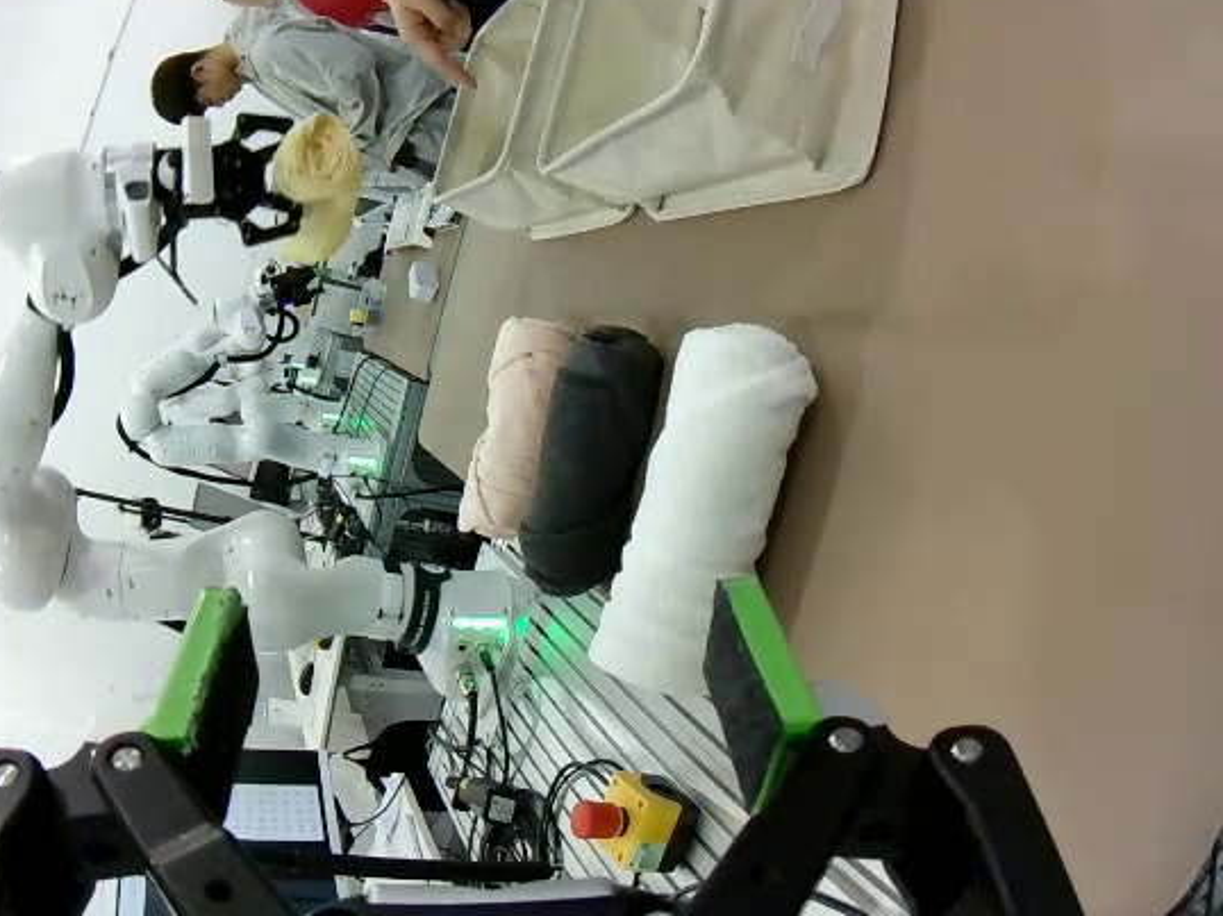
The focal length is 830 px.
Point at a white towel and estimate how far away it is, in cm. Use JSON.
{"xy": [746, 387], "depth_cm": 42.7}
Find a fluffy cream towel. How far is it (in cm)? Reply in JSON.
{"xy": [533, 346], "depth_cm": 76.6}
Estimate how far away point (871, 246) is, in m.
0.44
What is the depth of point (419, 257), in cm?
245.7
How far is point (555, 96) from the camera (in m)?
0.67
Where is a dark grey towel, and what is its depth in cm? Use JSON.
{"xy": [610, 380], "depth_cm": 60.0}
